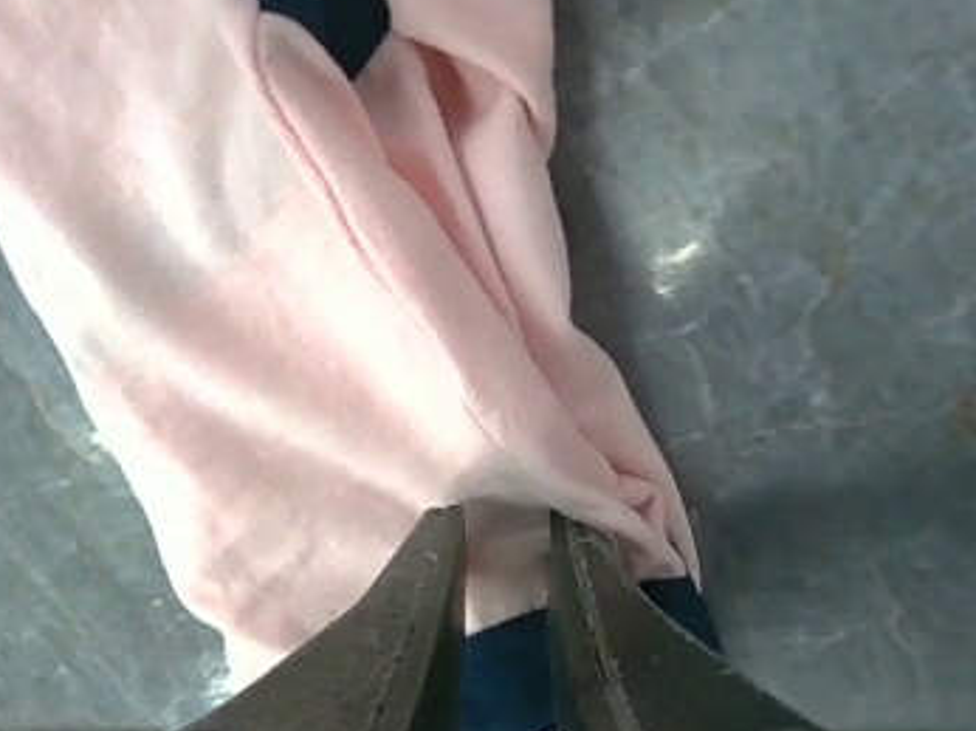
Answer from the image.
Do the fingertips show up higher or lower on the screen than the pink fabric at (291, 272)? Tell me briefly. The fingertips are lower in the photo.
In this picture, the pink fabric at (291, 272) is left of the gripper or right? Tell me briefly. Going by the photo, left.
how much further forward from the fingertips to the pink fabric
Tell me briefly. 0.8 in along the approach axis.
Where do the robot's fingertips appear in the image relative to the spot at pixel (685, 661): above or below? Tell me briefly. In the image, the robot's fingertips are above the spot at pixel (685, 661).
